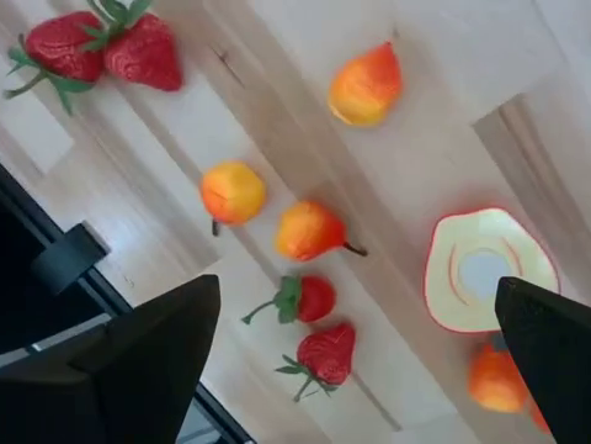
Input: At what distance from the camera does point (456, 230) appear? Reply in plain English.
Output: Depth: 17.8 centimeters.
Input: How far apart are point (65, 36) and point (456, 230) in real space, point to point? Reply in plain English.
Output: Estimated: 19.6 centimeters.
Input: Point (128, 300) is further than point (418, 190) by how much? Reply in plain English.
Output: By about 7.7 centimeters.
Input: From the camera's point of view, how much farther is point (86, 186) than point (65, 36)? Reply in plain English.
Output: 5.7 centimeters farther.
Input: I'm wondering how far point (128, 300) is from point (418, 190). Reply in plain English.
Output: My estimate is 19.7 centimeters.
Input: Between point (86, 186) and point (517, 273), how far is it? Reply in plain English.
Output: I'd say 23.7 centimeters.
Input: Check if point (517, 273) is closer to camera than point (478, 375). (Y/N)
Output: Y
